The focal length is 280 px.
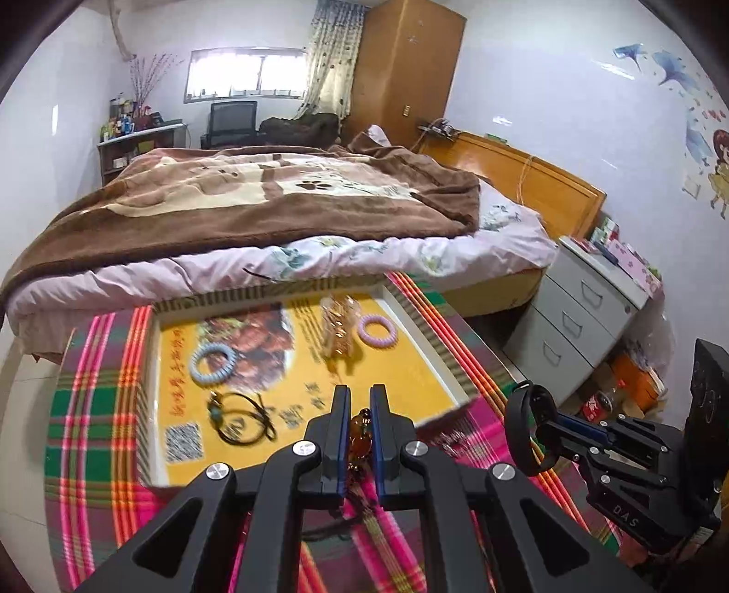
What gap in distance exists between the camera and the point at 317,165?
1396 mm

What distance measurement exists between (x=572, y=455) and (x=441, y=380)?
0.20m

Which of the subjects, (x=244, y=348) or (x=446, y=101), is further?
(x=446, y=101)

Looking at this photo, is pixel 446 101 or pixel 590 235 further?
pixel 446 101

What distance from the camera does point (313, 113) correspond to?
7.298 ft

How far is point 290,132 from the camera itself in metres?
1.99

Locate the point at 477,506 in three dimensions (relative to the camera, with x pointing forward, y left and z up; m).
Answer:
(0.058, -0.032, -0.058)

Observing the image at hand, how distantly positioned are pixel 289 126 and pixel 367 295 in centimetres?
220.6

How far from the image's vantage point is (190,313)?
0.31 m

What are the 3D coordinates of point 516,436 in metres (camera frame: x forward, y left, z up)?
(0.138, -0.093, -0.083)

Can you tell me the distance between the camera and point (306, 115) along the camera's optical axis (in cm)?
215.1

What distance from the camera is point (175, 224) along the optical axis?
0.59 m

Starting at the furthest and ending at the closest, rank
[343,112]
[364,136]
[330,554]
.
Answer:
[343,112], [364,136], [330,554]

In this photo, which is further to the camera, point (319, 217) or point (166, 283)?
point (319, 217)

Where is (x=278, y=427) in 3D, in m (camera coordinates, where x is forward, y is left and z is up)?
(0.229, 0.078, -0.118)

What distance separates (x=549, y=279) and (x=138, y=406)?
116.8cm

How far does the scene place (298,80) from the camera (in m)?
2.05

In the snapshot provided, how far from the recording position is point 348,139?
2265mm

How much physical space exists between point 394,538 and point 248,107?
9.182 ft

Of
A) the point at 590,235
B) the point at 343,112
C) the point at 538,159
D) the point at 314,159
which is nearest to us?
the point at 590,235

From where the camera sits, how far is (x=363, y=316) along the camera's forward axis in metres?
0.36

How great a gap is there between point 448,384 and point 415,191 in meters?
1.13

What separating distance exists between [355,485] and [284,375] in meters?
0.13
